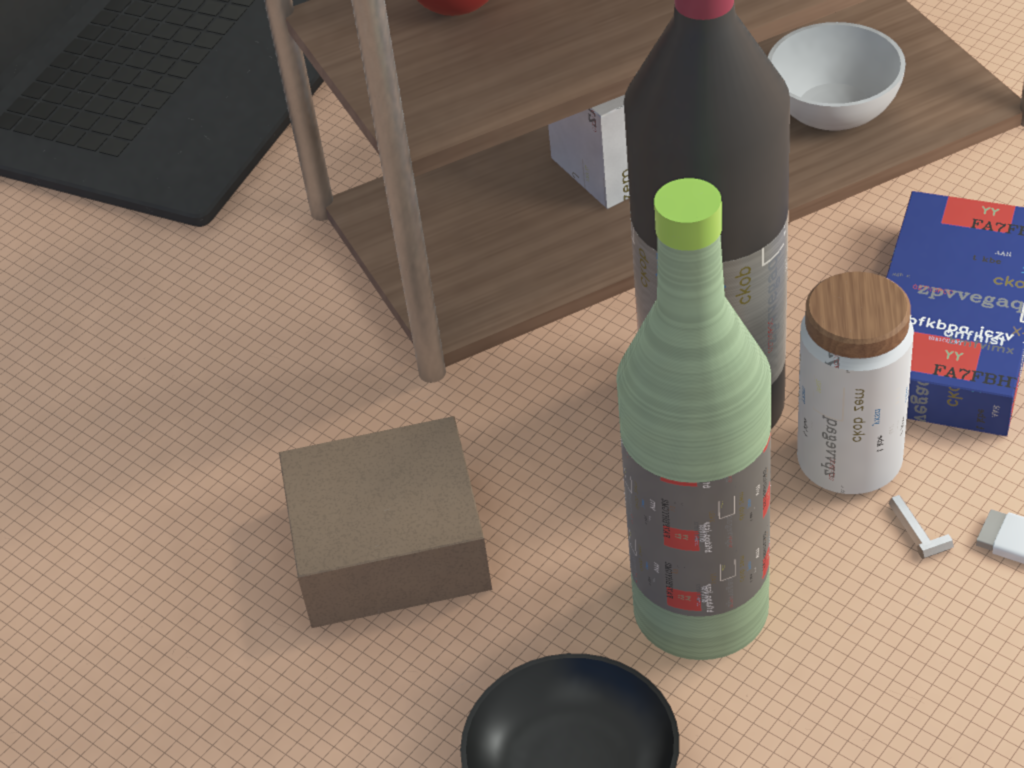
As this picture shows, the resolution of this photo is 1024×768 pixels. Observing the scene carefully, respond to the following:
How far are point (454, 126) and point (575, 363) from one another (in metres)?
0.18

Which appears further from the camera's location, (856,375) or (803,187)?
(803,187)

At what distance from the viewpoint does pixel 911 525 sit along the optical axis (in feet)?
3.63

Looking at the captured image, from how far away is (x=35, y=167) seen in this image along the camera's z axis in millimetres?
1395

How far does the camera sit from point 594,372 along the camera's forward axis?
1.22 m

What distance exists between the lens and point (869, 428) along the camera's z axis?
42.80 inches

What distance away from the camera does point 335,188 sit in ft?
4.49

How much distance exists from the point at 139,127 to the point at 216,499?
1.188 feet

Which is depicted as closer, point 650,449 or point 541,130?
point 650,449

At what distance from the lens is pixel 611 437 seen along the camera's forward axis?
118.3 cm

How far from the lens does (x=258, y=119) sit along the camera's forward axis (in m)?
1.41

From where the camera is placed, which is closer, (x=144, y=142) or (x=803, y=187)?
(x=803, y=187)

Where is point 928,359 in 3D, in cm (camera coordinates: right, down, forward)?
(24.8, -1.5, 115.5)

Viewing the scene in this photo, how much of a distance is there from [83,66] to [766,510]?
2.366ft

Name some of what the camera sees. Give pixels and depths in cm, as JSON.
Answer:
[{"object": "plug", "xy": [1003, 535], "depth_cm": 109.4}, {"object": "bowl", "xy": [838, 73], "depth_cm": 137.3}]

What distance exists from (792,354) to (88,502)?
0.45m

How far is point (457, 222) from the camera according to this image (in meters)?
1.31

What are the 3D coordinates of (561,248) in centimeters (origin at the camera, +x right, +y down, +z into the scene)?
(3.3, -9.0, 128.7)
